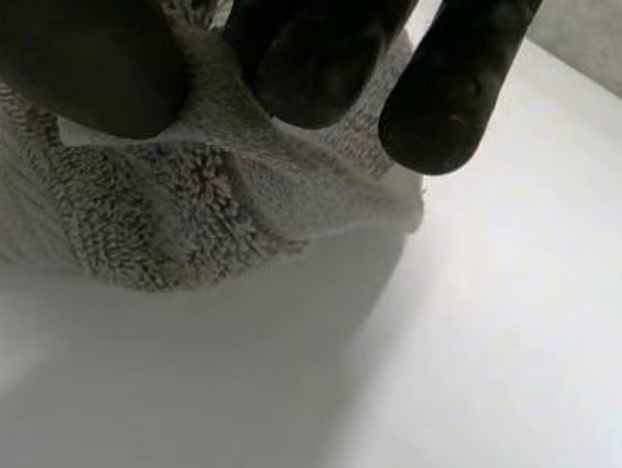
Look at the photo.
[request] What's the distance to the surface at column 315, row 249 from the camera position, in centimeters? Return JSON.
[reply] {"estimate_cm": 20.9}
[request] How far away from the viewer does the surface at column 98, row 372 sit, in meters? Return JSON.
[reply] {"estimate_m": 0.143}
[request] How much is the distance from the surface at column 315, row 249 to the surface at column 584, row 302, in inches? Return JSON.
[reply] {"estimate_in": 4.7}
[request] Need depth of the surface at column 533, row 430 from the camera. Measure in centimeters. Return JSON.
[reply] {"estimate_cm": 20.2}
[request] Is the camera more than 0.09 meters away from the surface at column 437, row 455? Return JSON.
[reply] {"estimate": true}
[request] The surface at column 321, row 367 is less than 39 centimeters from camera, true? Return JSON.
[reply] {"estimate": true}
